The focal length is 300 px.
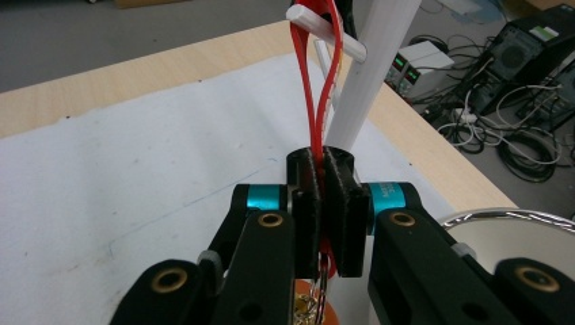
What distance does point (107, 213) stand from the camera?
22.6 cm

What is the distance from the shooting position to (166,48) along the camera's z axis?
1.339m

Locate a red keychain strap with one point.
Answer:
(312, 81)

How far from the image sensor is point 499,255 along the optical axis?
161 millimetres

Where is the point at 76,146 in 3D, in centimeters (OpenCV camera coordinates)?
(-18.5, -1.3, 25.7)

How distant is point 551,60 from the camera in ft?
3.622

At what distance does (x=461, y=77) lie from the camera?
4.359 ft

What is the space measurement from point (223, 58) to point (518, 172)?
4.182 feet

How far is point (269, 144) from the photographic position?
0.280 metres

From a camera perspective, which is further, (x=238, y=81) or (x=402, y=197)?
(x=238, y=81)

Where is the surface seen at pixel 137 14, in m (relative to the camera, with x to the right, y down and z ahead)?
(-0.745, -0.738, 1.458)

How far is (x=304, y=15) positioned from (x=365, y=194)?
0.243 feet

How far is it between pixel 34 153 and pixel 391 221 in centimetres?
30.1

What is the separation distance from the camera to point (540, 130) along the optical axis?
1.231m

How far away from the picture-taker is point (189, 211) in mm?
234

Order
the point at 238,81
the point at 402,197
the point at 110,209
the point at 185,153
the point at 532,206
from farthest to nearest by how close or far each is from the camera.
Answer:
the point at 532,206
the point at 238,81
the point at 185,153
the point at 110,209
the point at 402,197

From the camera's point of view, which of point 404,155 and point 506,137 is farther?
point 506,137

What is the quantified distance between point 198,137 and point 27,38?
5.004 ft
